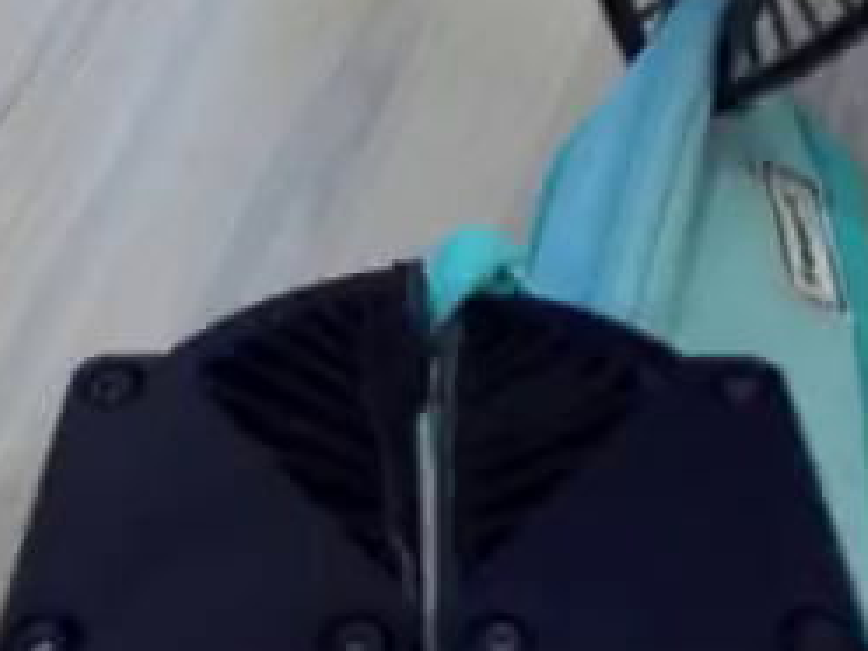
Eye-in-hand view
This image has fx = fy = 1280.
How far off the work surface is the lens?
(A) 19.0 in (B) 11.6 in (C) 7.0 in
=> B
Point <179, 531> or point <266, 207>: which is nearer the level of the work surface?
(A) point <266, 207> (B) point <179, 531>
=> A
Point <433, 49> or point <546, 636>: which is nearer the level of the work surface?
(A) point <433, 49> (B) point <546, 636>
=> A
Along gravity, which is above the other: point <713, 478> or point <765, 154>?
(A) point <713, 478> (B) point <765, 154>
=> A
